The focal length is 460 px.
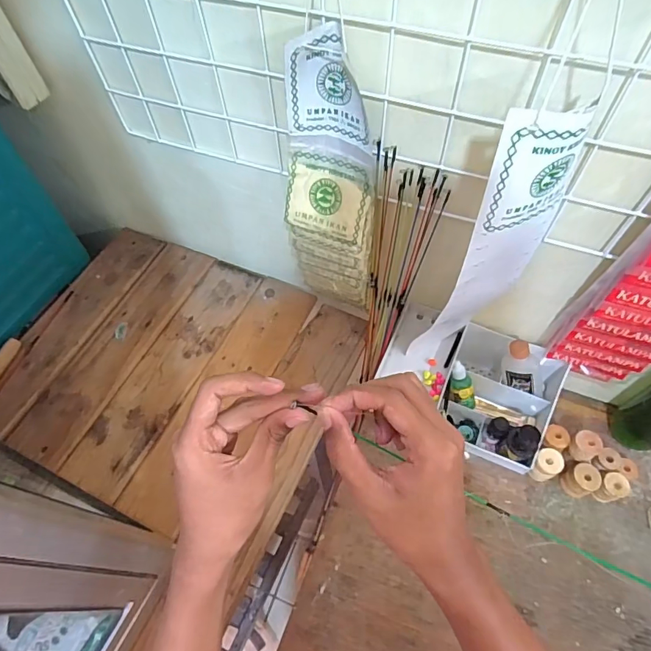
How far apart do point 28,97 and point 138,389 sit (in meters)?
0.380

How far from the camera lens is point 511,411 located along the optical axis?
66.5 centimetres

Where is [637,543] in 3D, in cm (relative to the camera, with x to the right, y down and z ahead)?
(39.4, 27.5, 57.5)

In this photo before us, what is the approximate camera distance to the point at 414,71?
0.381 meters

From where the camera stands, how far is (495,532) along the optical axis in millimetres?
581

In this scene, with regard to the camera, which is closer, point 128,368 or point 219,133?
point 219,133

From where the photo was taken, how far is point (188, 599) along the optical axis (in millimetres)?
286

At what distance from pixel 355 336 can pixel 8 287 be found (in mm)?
485

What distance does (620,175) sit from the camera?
38.9 centimetres

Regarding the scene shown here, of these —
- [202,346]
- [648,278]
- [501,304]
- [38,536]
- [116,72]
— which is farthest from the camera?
[202,346]

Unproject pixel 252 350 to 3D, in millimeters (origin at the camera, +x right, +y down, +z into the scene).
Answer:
(-103, 35, 644)

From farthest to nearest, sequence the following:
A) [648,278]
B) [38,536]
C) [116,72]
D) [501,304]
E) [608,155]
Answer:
[501,304]
[116,72]
[648,278]
[608,155]
[38,536]

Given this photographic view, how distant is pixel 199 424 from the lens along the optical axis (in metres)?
0.281

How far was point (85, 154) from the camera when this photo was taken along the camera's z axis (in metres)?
0.666

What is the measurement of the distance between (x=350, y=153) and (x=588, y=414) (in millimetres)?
513

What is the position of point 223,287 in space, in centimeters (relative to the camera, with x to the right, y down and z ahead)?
(-15.7, -5.9, 70.1)

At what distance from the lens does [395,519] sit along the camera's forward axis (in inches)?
10.63

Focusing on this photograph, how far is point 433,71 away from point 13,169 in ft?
1.745

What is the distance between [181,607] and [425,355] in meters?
0.435

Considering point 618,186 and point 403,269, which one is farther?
point 403,269

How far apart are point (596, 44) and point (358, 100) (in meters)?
0.183

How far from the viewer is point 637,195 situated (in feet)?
1.305

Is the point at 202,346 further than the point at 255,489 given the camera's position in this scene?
Yes
